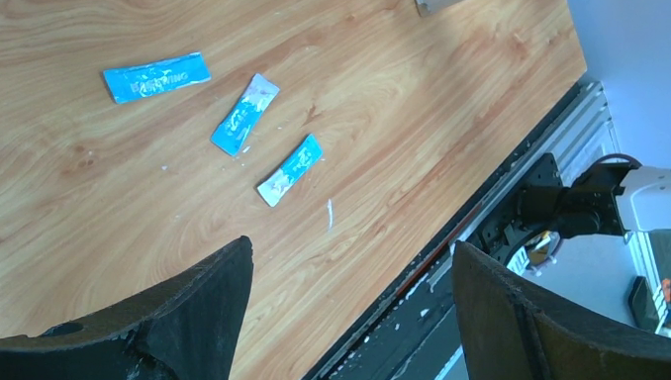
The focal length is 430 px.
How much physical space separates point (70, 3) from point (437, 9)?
0.349 metres

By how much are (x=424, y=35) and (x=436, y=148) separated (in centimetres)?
13.3

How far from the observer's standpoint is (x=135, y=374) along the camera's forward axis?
69 mm

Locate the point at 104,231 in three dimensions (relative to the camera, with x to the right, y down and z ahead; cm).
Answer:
(-17.1, 3.1, 32.2)

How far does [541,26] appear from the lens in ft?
2.053

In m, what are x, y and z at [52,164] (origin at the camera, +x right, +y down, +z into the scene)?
(-0.196, -0.017, 0.304)

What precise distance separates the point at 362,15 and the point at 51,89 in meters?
0.289

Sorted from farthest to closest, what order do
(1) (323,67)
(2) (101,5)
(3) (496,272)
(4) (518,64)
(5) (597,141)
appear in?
(5) (597,141) → (4) (518,64) → (1) (323,67) → (2) (101,5) → (3) (496,272)

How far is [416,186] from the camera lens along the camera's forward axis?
0.494 m

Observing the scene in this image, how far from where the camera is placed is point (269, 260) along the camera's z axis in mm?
396

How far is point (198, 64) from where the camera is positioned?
35.3 cm

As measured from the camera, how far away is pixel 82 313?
0.316m

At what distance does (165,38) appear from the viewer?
0.343m

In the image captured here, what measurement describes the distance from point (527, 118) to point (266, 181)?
42.2 centimetres

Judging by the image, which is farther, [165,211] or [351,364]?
[351,364]

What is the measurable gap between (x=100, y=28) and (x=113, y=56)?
0.021 metres

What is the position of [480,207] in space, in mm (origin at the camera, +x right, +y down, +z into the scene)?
(192, 23, 559)

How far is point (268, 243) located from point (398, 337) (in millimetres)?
200

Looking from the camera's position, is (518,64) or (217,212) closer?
(217,212)

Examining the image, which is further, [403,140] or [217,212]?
[403,140]

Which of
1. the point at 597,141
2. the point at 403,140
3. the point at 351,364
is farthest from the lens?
the point at 597,141

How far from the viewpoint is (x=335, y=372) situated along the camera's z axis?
43.9 cm

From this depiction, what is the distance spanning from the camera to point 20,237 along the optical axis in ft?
0.969
